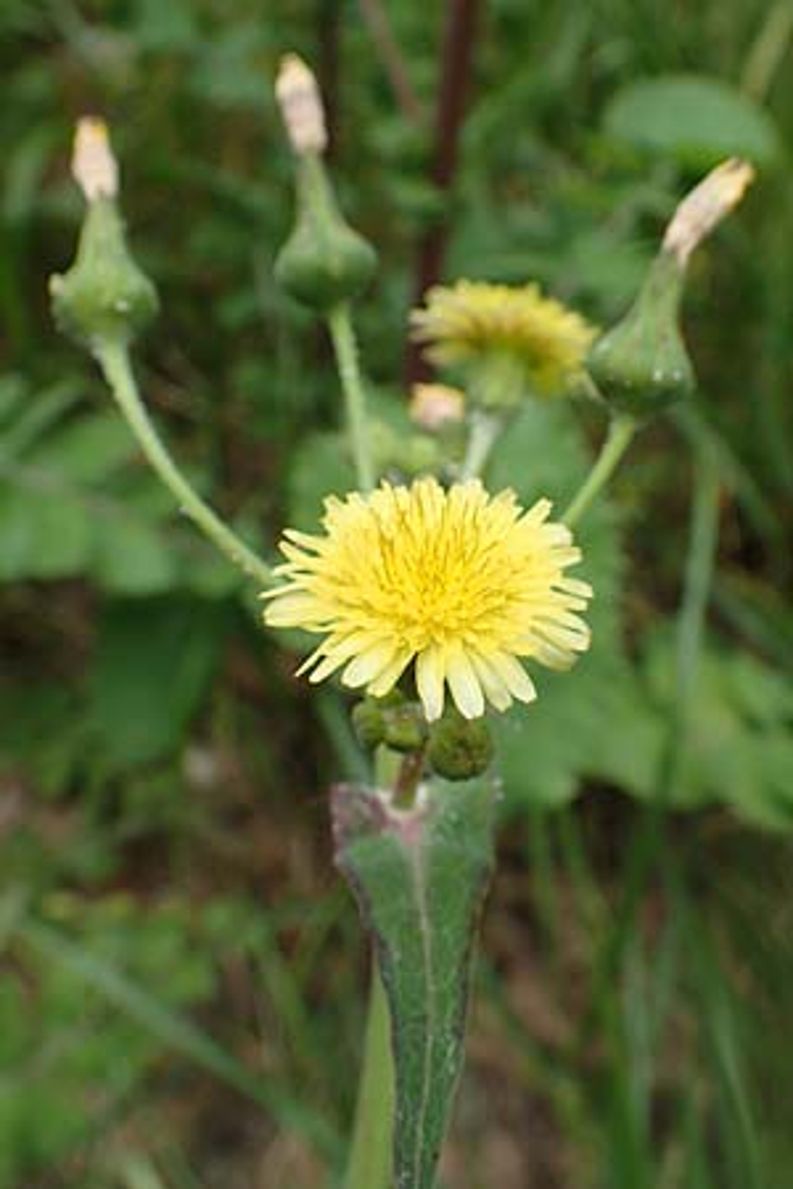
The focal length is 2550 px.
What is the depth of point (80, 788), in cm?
27.6
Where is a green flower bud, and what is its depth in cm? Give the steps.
Location: (101, 254)
Edges: (93, 120), (107, 339)
Apparent size = √((107 − 93)² + (339 − 120)²) = 219 px
True size ≈ 1.7 cm
Distance = focal length × true size / apparent size = 2550 × 1.7 / 219 = 19.8 cm
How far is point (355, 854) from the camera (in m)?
0.17
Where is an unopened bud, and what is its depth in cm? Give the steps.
Location: (654, 313)
Edges: (619, 410), (730, 159)
Apparent size = √((730 − 619)² + (410 − 159)²) = 274 px
True size ≈ 2.0 cm
Distance = focal length × true size / apparent size = 2550 × 2.0 / 274 = 18.6 cm
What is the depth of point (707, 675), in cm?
25.4
